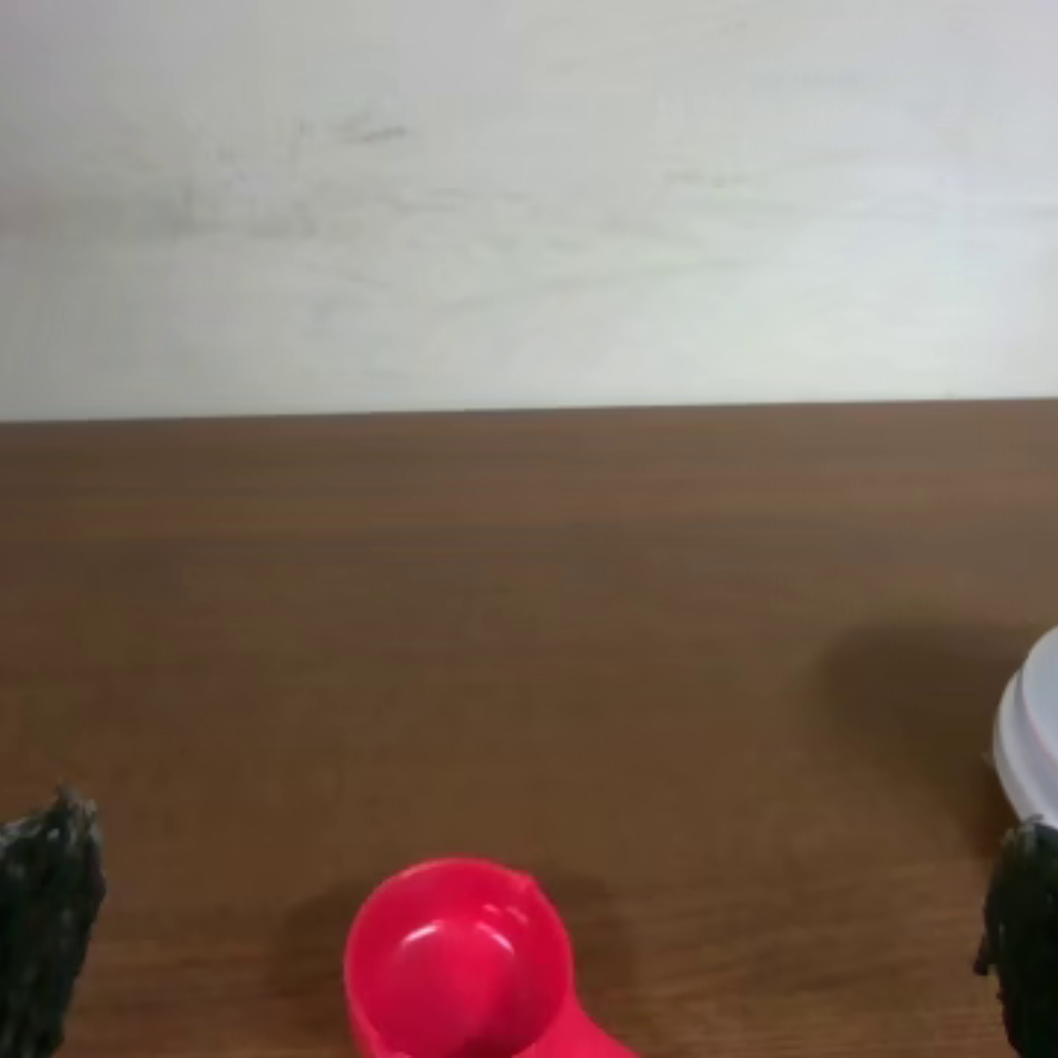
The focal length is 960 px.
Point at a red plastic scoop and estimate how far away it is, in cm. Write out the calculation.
Location: (456, 959)
Opposite edges: (345, 958), (571, 958)
Size in the image = 571 - 345 = 226 px
Actual size ≈ 6.0 cm
Distance = focal length * actual size / size in the image = 960 * 6.0 / 226 = 25.5 cm
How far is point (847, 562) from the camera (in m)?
0.472
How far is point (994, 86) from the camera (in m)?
0.559
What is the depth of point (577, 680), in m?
0.392
